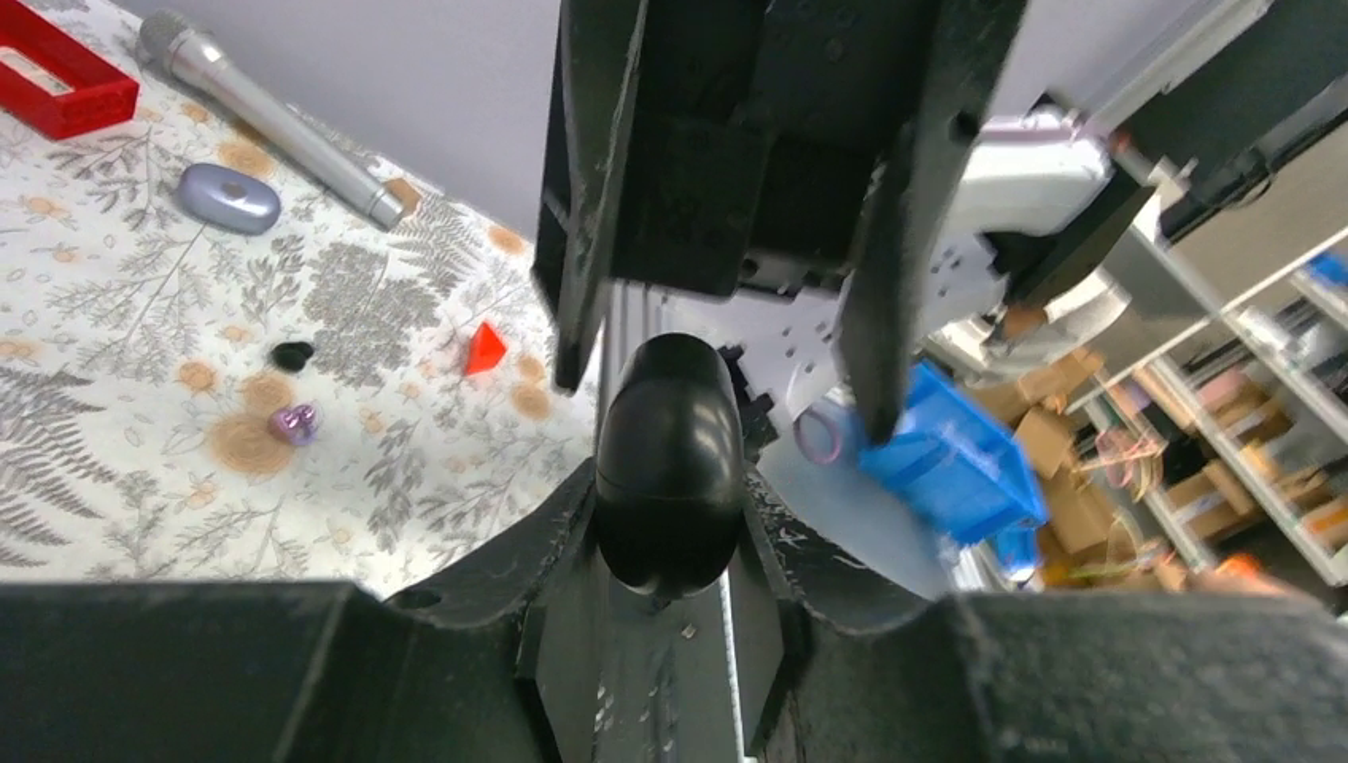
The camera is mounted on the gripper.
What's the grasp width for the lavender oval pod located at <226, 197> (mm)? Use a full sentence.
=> A gripper closing on the lavender oval pod located at <226, 197> needs an opening of about 44 mm.
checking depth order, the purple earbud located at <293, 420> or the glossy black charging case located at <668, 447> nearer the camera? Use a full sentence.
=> Of the purple earbud located at <293, 420> and the glossy black charging case located at <668, 447>, the shallower in depth is the glossy black charging case.
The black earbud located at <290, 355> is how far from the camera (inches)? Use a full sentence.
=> The distance from the camera to the black earbud located at <290, 355> is 17.9 in.
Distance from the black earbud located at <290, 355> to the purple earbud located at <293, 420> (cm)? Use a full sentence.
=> The distance from the purple earbud located at <293, 420> to the black earbud located at <290, 355> is 5.6 cm.
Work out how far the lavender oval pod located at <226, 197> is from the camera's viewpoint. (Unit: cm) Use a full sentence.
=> From the viewpoint of this photo, the lavender oval pod located at <226, 197> is 48.3 cm away.
